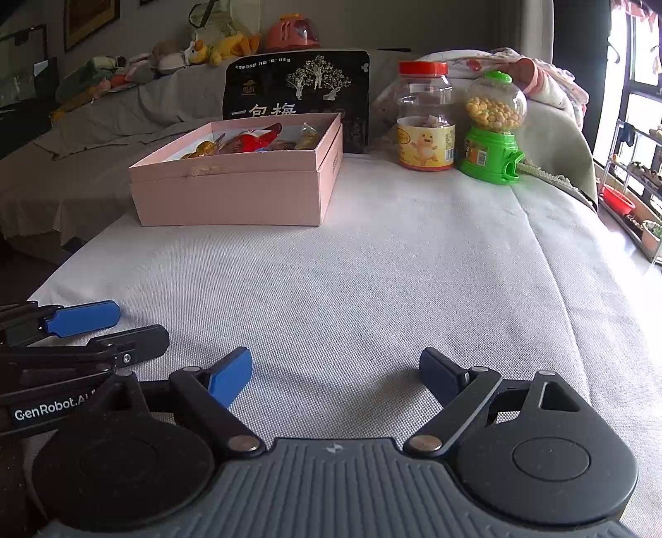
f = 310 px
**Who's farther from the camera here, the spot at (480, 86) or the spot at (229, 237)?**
spot at (480, 86)

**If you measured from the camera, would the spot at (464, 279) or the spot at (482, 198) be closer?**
spot at (464, 279)

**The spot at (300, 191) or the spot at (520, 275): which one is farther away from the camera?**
spot at (300, 191)

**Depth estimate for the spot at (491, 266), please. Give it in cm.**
21.6

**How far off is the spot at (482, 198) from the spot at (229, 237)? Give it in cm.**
26.6

